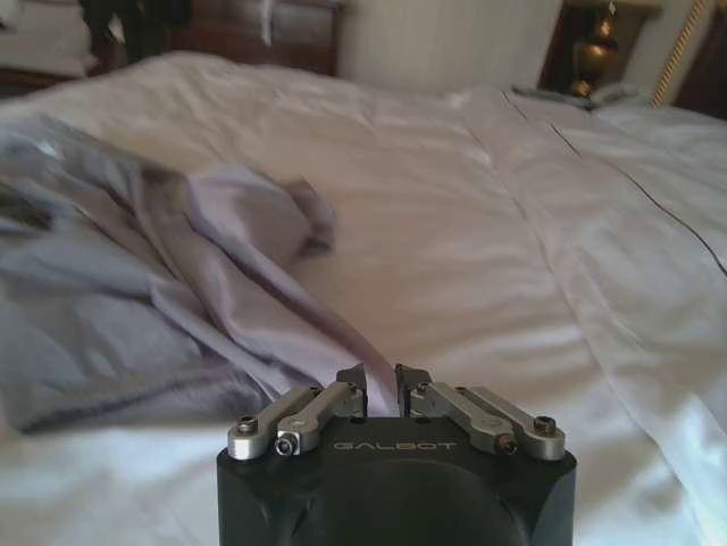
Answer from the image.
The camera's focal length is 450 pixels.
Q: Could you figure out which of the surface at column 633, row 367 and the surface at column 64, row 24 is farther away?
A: the surface at column 64, row 24
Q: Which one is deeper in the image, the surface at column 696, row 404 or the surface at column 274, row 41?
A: the surface at column 274, row 41
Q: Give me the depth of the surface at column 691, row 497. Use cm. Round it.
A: 29cm
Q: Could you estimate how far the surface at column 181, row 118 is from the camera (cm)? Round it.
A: 94cm
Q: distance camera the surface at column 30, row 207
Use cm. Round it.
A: 45cm
